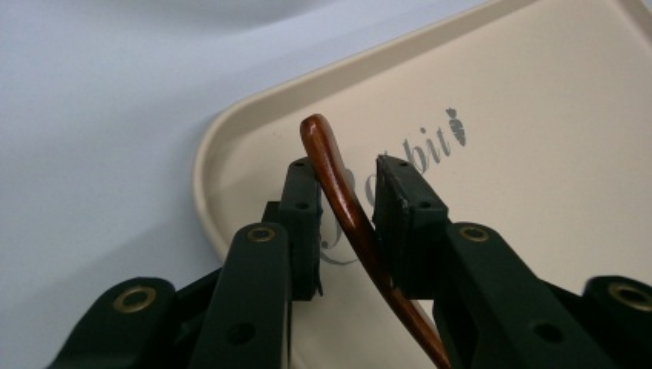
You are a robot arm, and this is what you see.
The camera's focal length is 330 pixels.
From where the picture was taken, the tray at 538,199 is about 6.7 inches away.
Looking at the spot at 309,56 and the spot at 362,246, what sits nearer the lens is the spot at 362,246.
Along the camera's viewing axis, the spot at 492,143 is 6.7 inches out.
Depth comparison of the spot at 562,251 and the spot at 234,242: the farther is the spot at 562,251.
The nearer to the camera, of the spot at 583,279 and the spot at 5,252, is the spot at 5,252.
